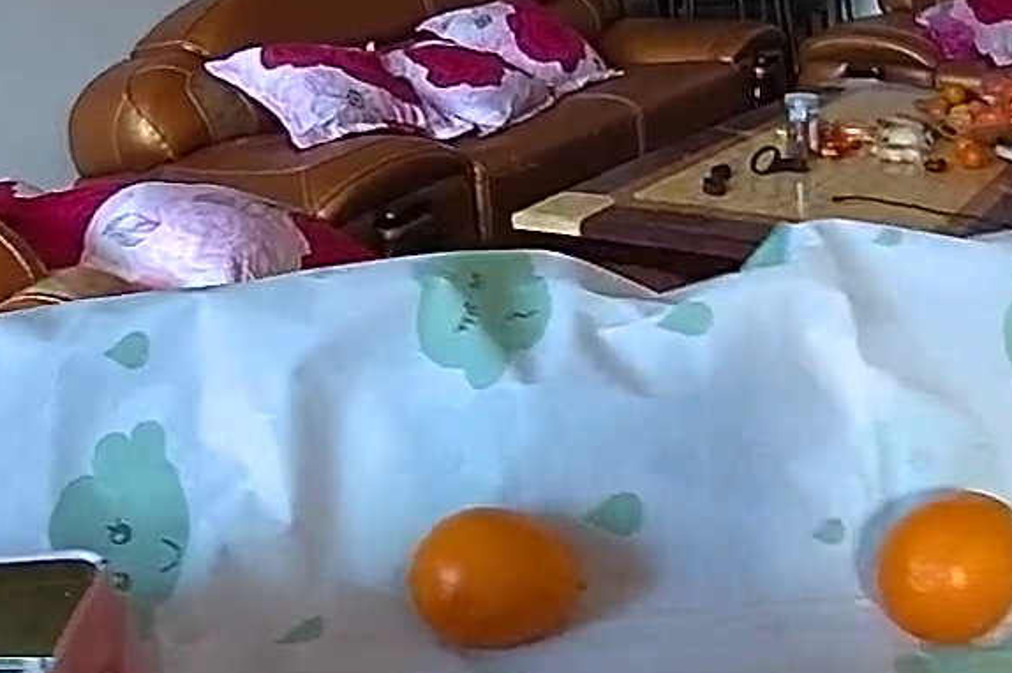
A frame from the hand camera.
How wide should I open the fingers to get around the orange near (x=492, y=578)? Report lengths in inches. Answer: Close to 1.6 inches.
